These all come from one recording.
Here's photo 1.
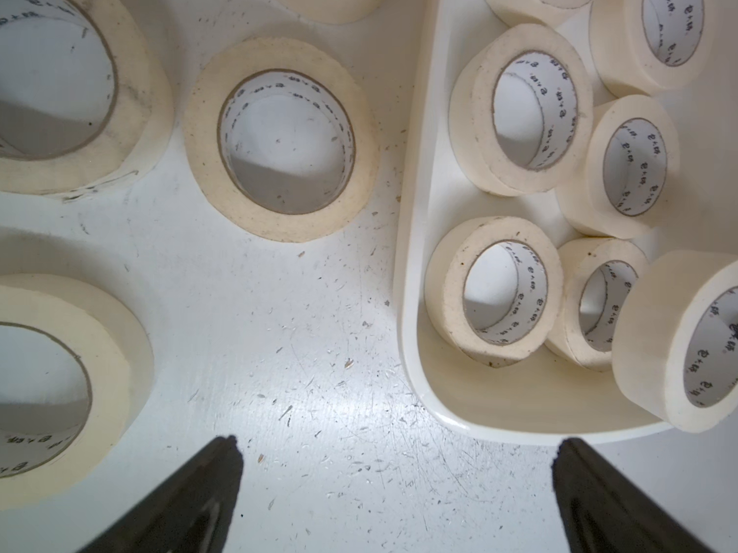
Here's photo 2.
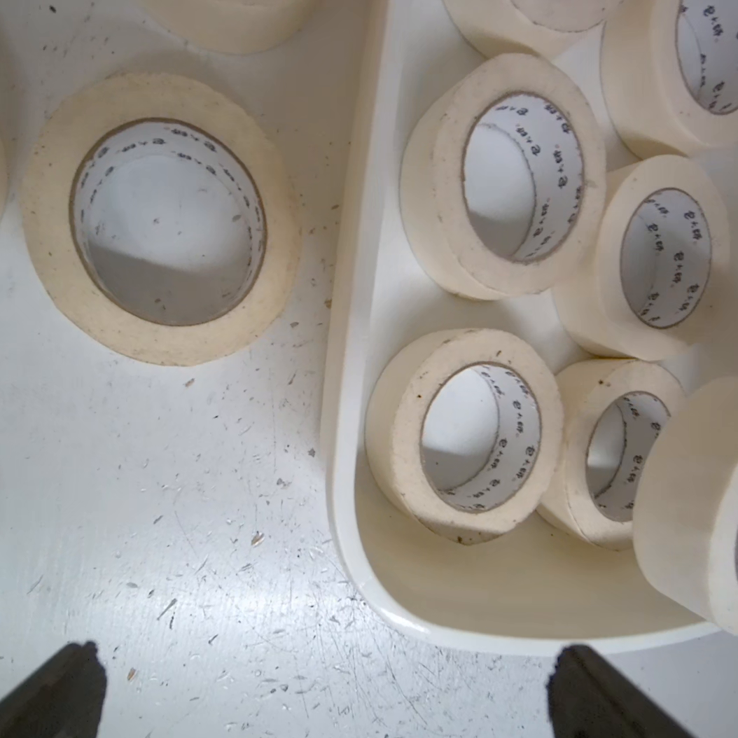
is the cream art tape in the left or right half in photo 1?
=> right
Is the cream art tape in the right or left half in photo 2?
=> right
